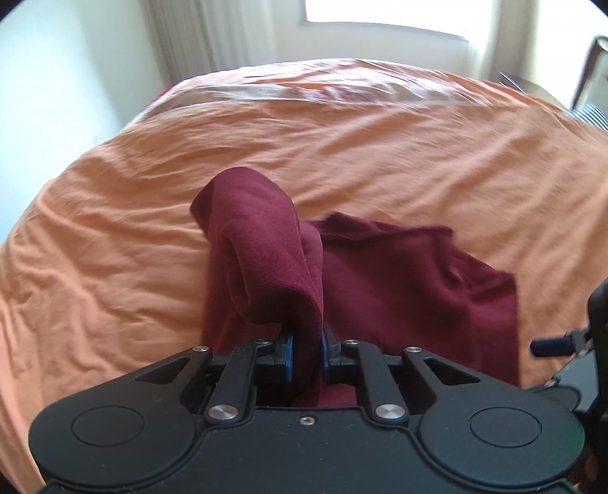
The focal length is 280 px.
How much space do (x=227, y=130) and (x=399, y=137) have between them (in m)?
0.307

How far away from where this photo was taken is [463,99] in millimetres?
544

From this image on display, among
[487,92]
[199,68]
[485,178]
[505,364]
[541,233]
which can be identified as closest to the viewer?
[505,364]

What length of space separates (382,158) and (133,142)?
487 millimetres

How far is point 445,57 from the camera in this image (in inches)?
69.88

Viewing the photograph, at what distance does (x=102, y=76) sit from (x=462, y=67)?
295.3 centimetres

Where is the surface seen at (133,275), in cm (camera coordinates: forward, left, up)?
(34.2, 24.1, -1.7)

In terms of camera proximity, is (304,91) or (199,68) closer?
(304,91)

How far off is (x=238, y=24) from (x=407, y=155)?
7.551 ft

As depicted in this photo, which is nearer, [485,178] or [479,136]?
[485,178]

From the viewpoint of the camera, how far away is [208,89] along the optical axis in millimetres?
555

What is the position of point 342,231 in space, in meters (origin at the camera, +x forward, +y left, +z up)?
(0.330, -0.041, 0.037)

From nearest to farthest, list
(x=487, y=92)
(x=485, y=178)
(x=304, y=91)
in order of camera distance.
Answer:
(x=485, y=178)
(x=304, y=91)
(x=487, y=92)

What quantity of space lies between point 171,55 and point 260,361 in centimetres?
289.2

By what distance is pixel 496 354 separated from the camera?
0.718 ft

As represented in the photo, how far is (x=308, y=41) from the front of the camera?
6.139ft

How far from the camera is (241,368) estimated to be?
82 mm

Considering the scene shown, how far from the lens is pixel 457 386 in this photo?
0.066m

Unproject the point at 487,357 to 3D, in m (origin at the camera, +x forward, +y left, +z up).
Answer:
(0.220, -0.170, -0.089)

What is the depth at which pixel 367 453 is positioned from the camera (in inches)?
1.87

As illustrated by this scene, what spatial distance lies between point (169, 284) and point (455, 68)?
274.0 cm

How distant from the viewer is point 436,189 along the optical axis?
1.229ft

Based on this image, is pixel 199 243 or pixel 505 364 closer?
pixel 505 364
